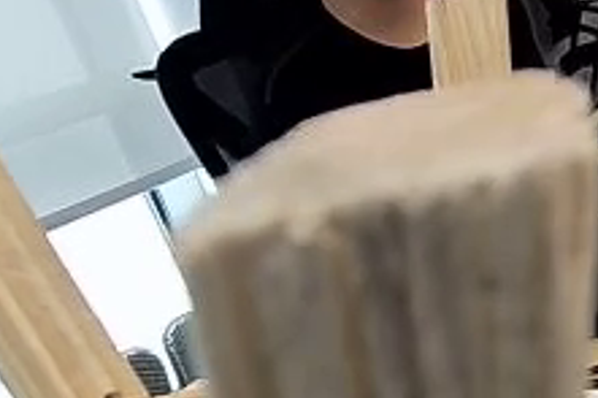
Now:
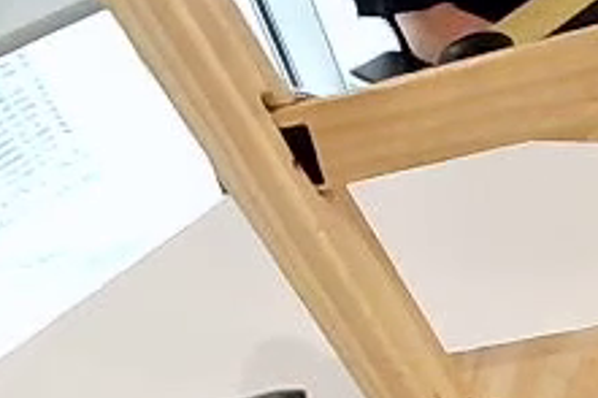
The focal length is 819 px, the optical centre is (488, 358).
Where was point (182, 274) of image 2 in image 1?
out of view
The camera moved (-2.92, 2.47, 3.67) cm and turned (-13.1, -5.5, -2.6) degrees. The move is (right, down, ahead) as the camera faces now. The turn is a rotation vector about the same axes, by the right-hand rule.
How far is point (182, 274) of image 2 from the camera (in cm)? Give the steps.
In image 1: out of view, so can't triangulate
Depth by eye ≈ 49.8 cm
